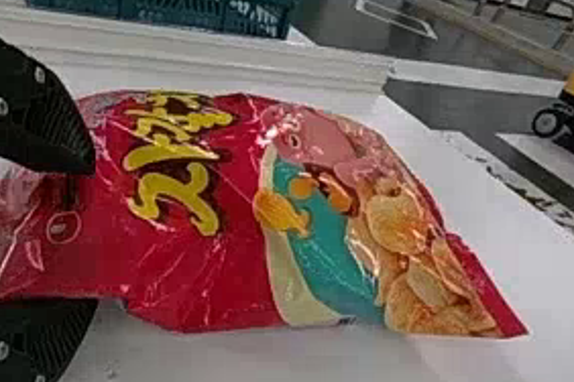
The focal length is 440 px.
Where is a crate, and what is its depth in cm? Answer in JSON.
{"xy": [171, 5], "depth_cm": 47.3}
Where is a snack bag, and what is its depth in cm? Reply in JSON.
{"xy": [251, 220], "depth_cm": 18.0}
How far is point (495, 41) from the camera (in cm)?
604.1
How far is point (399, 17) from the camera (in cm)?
582.8
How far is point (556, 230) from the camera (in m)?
0.367
